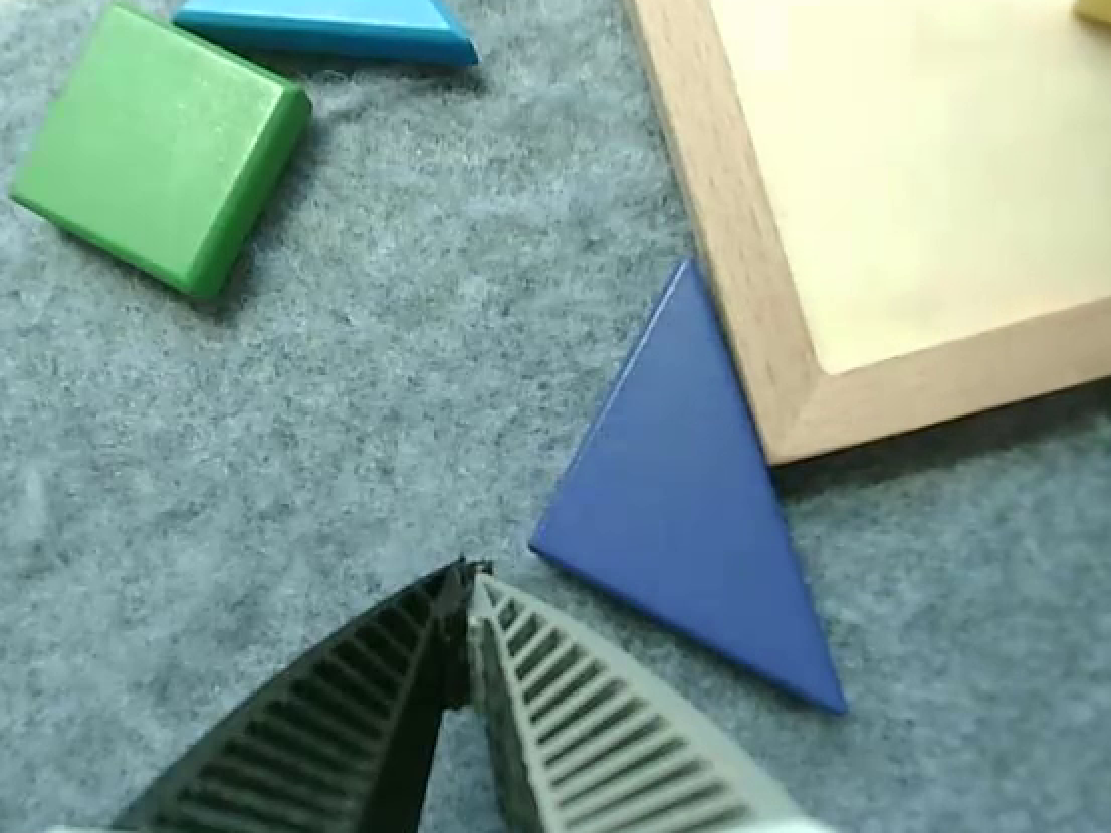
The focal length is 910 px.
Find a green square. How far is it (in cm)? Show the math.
Position in the image: (159, 143)
Opposite edges: (60, 94), (264, 202)
Size in the image = √((264 - 60)² + (202 - 94)²) = 231 px
True size ≈ 3.5 cm
Distance from the camera = focal length · true size / size in the image = 910 · 3.5 / 231 = 13.8 cm
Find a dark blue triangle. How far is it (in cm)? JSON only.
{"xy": [690, 504], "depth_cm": 12.3}
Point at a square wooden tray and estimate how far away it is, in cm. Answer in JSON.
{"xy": [734, 197], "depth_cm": 13.1}
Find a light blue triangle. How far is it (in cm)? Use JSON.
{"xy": [328, 15], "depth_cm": 13.5}
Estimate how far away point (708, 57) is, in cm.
13.3
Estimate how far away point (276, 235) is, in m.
0.144
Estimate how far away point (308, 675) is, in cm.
10.3
